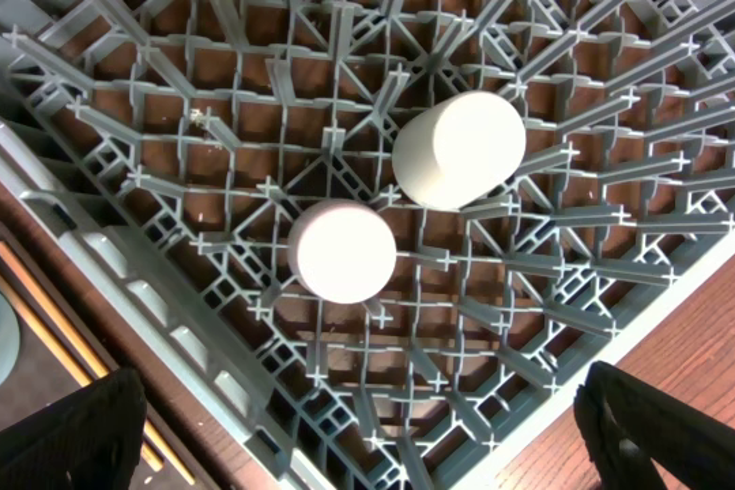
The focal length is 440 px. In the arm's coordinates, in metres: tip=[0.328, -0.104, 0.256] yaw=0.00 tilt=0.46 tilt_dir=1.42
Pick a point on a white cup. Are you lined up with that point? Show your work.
White cup: at (459, 144)
Where the gripper would land: (332, 296)
Offset right in the picture ~ 0.072 m
Offset up in the picture ~ 0.097 m
Picture right, in the arm's axes = (cos(yaw), sin(yaw)) = (cos(0.00), sin(0.00)) = (1.000, 0.000)
Picture up, in the arm's axes = (-sin(yaw), cos(yaw)) = (0.000, 1.000)
Move = offset right * picture right + offset up * picture up = 0.072 * (1.000, 0.000) + 0.097 * (0.000, 1.000) = (0.072, 0.097) m
Goal = tip + move = (0.328, -0.104) + (0.072, 0.097) = (0.400, -0.007) m
Length of the move = sqrt(0.072**2 + 0.097**2) = 0.121 m
Lined up (within 0.02 m)? 0.121 >= 0.02, so no
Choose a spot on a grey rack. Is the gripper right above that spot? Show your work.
Grey rack: at (541, 236)
Where the gripper would land: (332, 296)
Offset right in the picture ~ 0.168 m
Offset up in the picture ~ 0.048 m
Picture right, in the arm's axes = (cos(yaw), sin(yaw)) = (cos(0.00), sin(0.00)) = (1.000, 0.000)
Picture up, in the arm's axes = (-sin(yaw), cos(yaw)) = (0.000, 1.000)
Move = offset right * picture right + offset up * picture up = 0.168 * (1.000, 0.000) + 0.048 * (0.000, 1.000) = (0.168, 0.048) m
Goal = tip + move = (0.328, -0.104) + (0.168, 0.048) = (0.496, -0.056) m
Length of the move = sqrt(0.168**2 + 0.048**2) = 0.175 m
Lined up (within 0.02 m)? 0.175 >= 0.02, so no
